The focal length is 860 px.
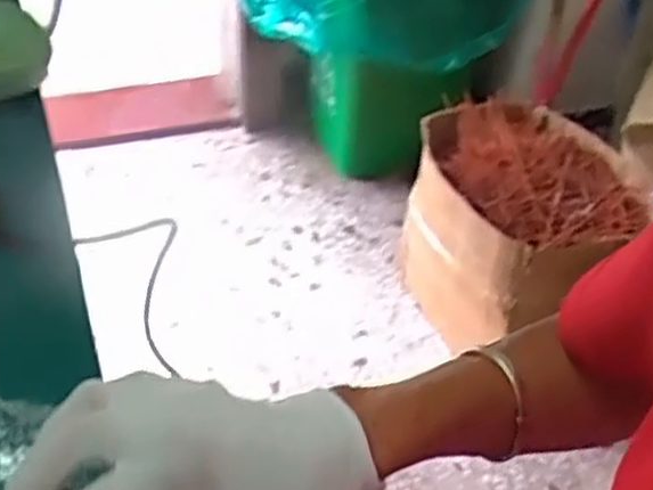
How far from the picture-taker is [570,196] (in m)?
1.42

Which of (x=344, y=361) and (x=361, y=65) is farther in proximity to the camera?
(x=361, y=65)

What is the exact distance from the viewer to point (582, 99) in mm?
1916

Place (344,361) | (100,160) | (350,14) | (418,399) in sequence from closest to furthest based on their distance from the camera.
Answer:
(418,399) < (344,361) < (350,14) < (100,160)

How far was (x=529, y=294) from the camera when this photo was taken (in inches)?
52.97

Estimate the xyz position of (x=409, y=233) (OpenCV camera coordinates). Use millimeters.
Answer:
(160, -23, 1653)

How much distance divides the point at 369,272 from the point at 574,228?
1.637 ft

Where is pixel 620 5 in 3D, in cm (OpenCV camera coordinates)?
(62.7, -51.1, 183.6)

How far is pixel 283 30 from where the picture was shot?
1.81m

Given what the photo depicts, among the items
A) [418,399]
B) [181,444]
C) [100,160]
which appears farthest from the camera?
[100,160]

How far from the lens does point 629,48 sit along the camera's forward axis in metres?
1.93

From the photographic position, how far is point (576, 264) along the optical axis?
1.34 m

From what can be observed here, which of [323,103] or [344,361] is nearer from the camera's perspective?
[344,361]

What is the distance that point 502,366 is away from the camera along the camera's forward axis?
422 mm

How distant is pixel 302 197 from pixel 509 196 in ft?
2.14

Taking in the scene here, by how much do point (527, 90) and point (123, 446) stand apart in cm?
155.7

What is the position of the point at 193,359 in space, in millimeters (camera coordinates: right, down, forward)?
(-237, 204, 1525)

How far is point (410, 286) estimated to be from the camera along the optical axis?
1674 mm

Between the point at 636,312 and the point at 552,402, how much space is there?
0.09 metres

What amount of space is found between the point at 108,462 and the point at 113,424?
1.5 centimetres

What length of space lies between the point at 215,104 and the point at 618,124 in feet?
3.15

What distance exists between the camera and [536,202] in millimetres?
1395
